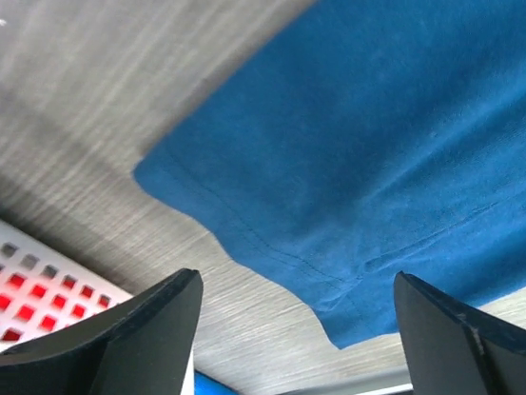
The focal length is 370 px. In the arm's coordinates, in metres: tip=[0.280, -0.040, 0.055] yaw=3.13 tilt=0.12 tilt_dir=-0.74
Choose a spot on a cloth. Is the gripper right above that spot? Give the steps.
Cloth: pixel (421, 138)
Going straight down, the gripper lands at: (301, 237)
Offset right in the picture ≈ 0.041 m
Offset up in the picture ≈ 0.048 m
Picture right, in the arm's axes = (cos(yaw), sin(yaw)) = (cos(3.13), sin(3.13)) = (-1.000, 0.012)
Picture up, in the arm's axes = (-sin(yaw), cos(yaw)) = (-0.012, -1.000)
Move = offset right · picture right + offset up · picture up = 0.041 · (-1.000, 0.012) + 0.048 · (-0.012, -1.000) = (-0.042, -0.048) m
Target = tip + move = (0.280, -0.040) + (-0.042, -0.048) = (0.238, -0.088) m
Distance to move = √((-0.042)² + (-0.048)²) = 0.064 m
Lined up (within 0.02 m)? 0.064 ≥ 0.02, so no
